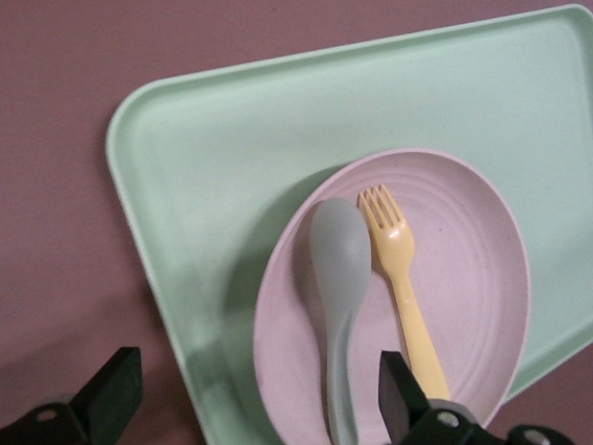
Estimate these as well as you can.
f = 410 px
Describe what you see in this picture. A pink plate holding a grey spoon and a yellow fork sits on a pale green tray. The tray rests on a dull reddish-brown surface. Two black gripper fingers reach in from the bottom edge.
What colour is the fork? The fork is a pale orange-yellow.
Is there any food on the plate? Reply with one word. No
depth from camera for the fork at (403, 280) Estimated at 244 mm.
